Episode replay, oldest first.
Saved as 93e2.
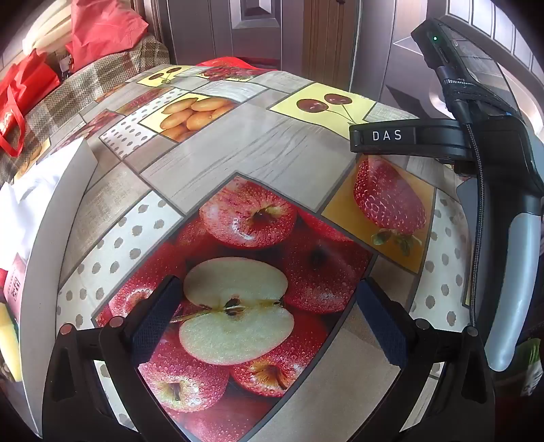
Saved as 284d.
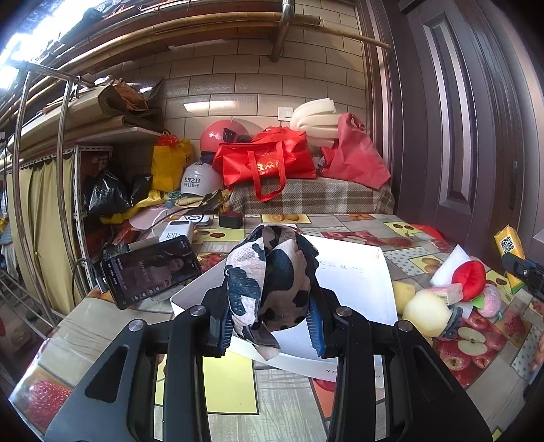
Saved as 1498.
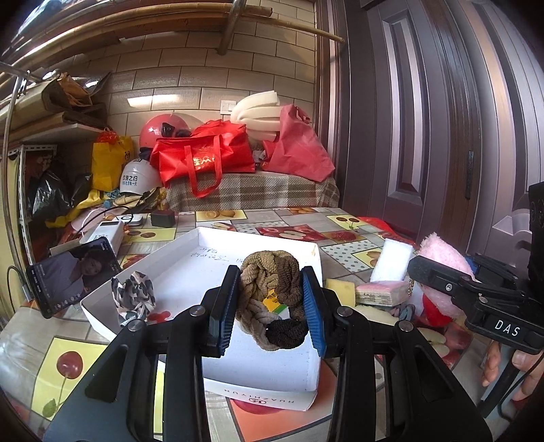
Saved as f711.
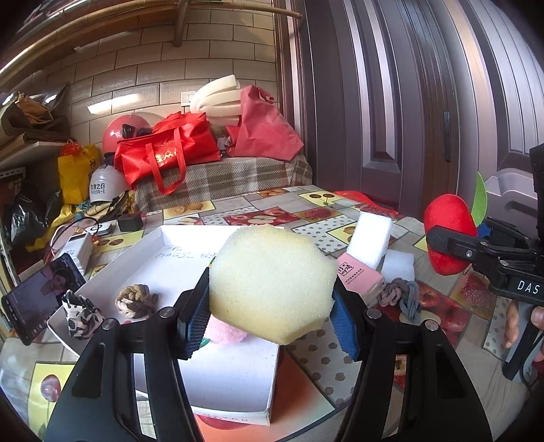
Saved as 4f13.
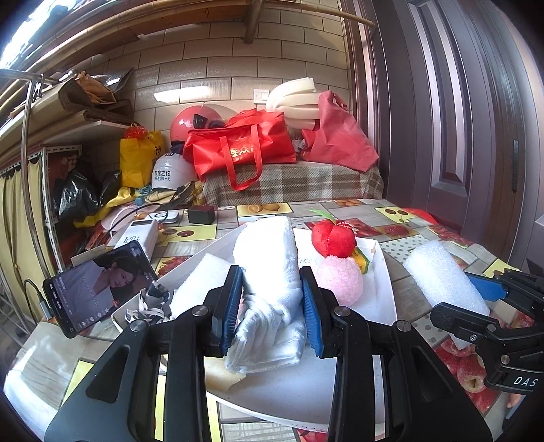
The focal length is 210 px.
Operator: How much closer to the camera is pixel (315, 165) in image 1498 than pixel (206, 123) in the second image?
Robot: 223 millimeters
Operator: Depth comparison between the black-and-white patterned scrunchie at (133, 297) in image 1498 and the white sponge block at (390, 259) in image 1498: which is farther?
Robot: the white sponge block
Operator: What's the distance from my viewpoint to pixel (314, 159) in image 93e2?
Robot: 169 millimeters
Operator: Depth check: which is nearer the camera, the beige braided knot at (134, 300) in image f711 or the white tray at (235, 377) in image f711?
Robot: the white tray
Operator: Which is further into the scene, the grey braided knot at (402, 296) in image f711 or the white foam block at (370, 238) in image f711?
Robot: the white foam block
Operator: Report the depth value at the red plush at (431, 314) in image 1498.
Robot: 201 millimeters
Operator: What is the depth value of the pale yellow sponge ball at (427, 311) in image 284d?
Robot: 188 millimeters
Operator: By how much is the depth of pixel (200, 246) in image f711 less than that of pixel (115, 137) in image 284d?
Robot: 310 millimeters
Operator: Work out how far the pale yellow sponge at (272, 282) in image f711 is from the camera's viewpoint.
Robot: 95 millimeters
